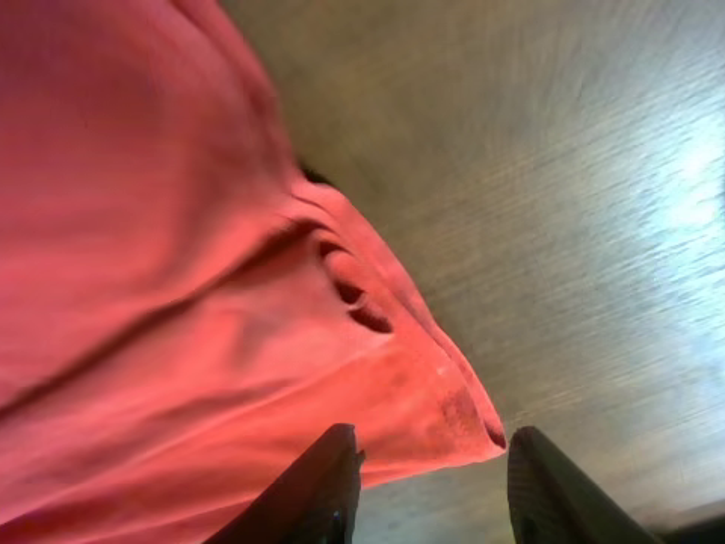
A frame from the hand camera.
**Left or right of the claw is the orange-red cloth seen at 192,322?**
Left.

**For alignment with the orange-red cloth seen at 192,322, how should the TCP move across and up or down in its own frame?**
9.2 cm left and 2.4 cm down.

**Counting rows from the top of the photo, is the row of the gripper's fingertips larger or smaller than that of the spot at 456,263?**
Larger.

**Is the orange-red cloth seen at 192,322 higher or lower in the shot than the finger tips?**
Higher.

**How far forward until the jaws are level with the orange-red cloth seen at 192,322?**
8.8 cm.

